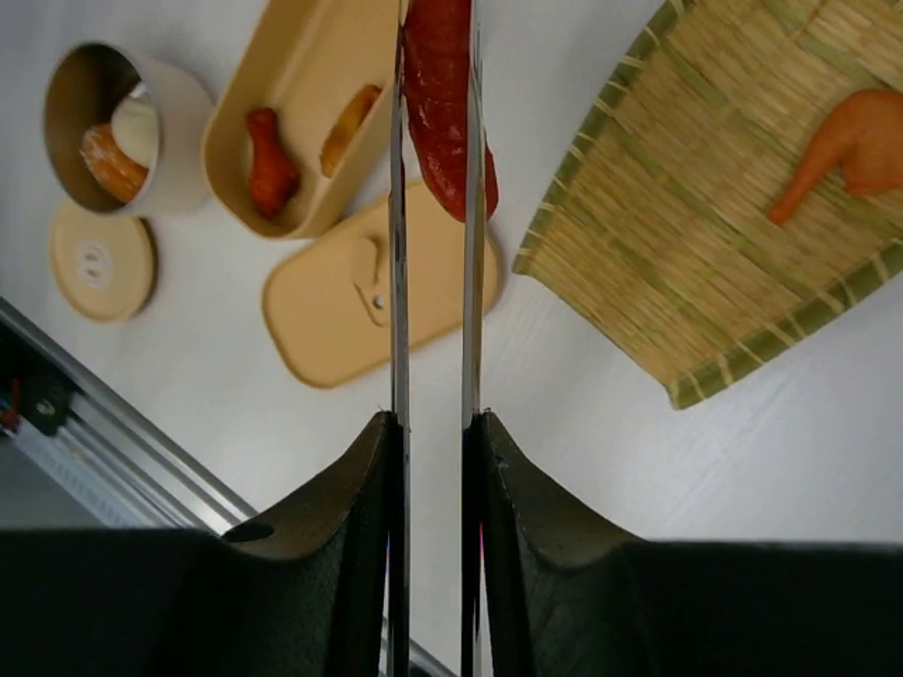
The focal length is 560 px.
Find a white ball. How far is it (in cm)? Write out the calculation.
Pixel: (133, 123)
Endpoints: (134, 98), (134, 161)
Apparent span = 161 − 98 = 63 px
Real span ≈ 4.2 cm
Distance from the camera = focal length × real span / apparent span = 560 × 4.2 / 63 = 37.3 cm
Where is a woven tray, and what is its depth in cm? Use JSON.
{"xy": [651, 236], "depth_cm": 30.9}
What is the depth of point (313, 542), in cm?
6.7
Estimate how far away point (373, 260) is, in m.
0.378
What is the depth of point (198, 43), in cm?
40.9
